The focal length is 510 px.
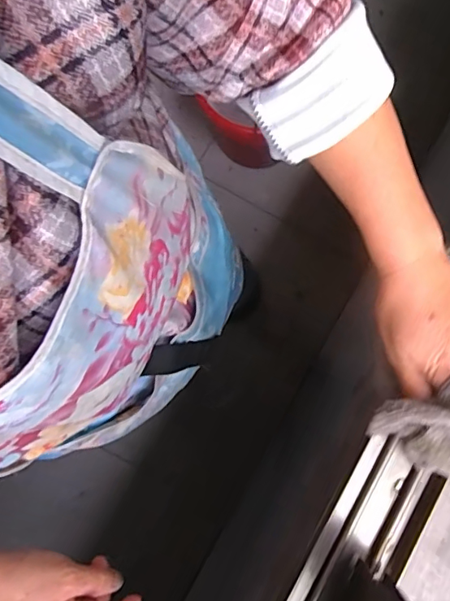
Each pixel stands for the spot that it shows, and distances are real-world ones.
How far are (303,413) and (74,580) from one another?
917 millimetres

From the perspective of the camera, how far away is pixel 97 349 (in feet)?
0.87

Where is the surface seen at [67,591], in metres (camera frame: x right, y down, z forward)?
(-0.135, 0.255, 0.454)

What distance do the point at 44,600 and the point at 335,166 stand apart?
17.11 inches

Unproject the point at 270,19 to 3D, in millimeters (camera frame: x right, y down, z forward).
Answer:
(28, -162, 296)

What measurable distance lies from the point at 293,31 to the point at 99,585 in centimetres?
48.6

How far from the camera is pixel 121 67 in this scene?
0.20 meters

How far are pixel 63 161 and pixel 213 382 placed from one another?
50.31 inches

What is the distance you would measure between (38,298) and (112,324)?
40 millimetres

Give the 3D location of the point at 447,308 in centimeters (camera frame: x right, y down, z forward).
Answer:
(16.7, 0.6, 36.1)

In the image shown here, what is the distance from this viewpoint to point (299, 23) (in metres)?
0.33

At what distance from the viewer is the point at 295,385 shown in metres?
1.35

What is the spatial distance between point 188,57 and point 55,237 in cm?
13.5

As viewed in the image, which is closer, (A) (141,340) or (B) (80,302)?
(B) (80,302)

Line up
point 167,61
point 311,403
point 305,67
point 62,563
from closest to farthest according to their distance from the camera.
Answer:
1. point 167,61
2. point 305,67
3. point 62,563
4. point 311,403

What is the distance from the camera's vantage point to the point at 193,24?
10.51 inches

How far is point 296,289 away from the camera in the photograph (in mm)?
1367

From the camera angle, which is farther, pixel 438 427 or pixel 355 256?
pixel 355 256

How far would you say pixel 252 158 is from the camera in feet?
4.92

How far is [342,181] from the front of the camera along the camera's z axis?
0.37 meters

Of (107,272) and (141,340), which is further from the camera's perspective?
(141,340)

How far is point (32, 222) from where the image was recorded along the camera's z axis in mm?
217

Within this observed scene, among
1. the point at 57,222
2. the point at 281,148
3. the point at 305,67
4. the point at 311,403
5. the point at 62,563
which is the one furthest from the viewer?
the point at 311,403
